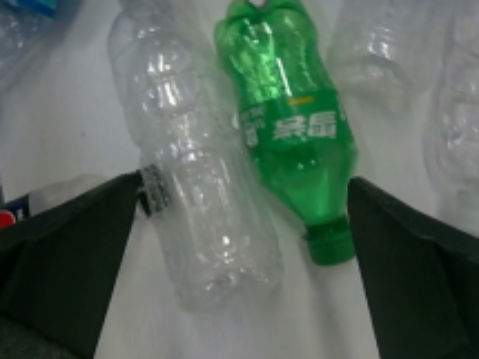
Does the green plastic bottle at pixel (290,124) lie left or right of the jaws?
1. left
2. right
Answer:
2
